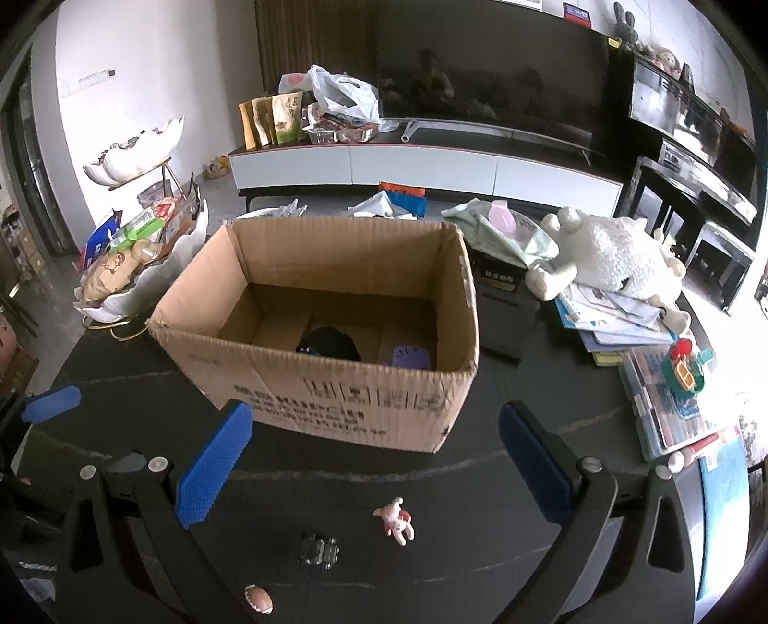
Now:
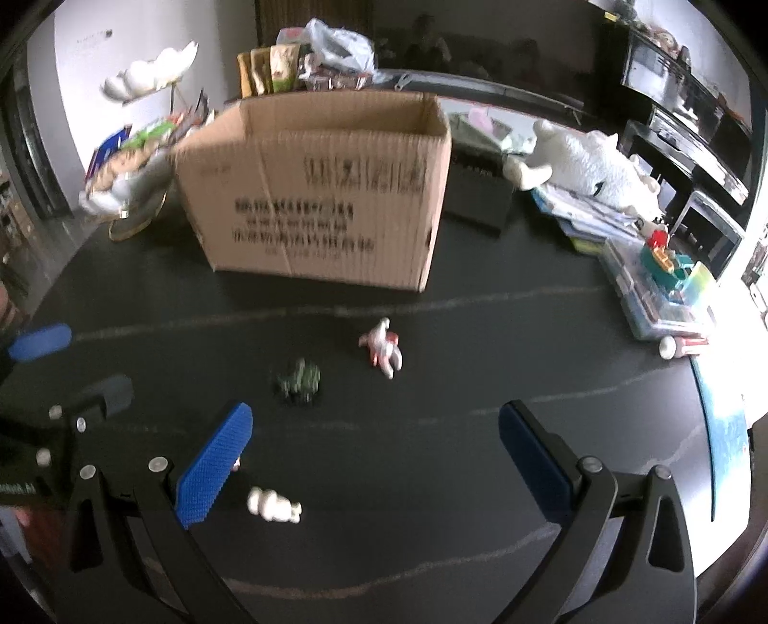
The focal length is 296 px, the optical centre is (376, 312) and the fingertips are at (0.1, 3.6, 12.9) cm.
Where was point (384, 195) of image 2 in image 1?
[398, 410]
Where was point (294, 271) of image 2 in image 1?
[304, 431]
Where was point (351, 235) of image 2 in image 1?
[362, 426]
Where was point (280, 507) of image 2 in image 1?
out of view
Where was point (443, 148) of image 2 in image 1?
[469, 380]
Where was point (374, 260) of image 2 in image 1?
[387, 438]
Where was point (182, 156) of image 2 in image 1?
[164, 338]
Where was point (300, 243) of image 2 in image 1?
[309, 422]
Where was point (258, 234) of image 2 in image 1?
[263, 408]
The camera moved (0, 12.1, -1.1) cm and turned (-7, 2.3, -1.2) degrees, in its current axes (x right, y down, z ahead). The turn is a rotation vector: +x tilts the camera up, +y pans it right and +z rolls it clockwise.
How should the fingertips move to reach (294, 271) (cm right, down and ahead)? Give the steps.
Same point in image 1: (304, 431)
Lens distortion: too large to triangulate
Depth by eye: about 28.3 cm
Right of the camera: about -8.1 cm
Down from the camera: about -4.0 cm
From the fingertips = (right, down, depth) - fingertips = (-8.1, -4.0, 28.3) - (0.1, 3.6, 12.9) = (-8.2, -7.6, 15.4) cm
Is that point where the fingertips would close? no
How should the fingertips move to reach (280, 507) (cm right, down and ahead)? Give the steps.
Same point in image 1: out of view, so can't triangulate
Depth by eye: about 15.3 cm
Right of the camera: about -6.2 cm
Down from the camera: about 12.5 cm
From the fingertips = (right, down, depth) - fingertips = (-6.2, 12.5, 15.3) - (0.1, 3.6, 12.9) = (-6.3, 8.9, 2.4) cm
Is that point where the fingertips would close? no
